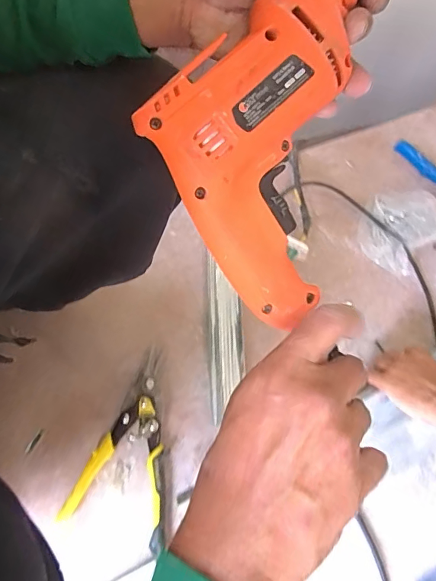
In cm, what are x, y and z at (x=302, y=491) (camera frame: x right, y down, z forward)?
(4.1, 9.9, 24.6)

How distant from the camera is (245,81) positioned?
0.824ft

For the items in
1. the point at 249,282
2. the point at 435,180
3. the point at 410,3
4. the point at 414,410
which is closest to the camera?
the point at 249,282

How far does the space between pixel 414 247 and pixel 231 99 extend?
1.883ft

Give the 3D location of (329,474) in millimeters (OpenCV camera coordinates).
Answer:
(56, 92, 250)

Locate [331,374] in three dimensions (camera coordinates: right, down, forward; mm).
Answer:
(64, 47, 273)

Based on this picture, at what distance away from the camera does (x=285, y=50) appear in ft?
0.83

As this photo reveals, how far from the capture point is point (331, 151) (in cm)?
80.1

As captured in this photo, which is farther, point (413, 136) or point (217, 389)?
point (413, 136)

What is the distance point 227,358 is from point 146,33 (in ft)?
1.56

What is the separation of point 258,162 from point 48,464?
520 mm

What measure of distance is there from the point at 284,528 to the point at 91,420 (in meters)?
0.45

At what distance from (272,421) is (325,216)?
0.56 metres

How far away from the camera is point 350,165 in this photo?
79.7cm

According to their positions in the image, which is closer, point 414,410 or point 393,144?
point 414,410

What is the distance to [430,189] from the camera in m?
0.79

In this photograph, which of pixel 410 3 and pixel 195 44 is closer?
pixel 195 44

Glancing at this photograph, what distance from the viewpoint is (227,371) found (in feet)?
2.19

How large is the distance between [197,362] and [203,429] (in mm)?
90

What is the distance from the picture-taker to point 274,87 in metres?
0.25

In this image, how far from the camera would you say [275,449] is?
25.0 cm

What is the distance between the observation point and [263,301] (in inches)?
12.10

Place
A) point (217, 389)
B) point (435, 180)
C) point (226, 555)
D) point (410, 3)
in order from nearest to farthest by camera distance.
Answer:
point (226, 555) < point (217, 389) < point (435, 180) < point (410, 3)
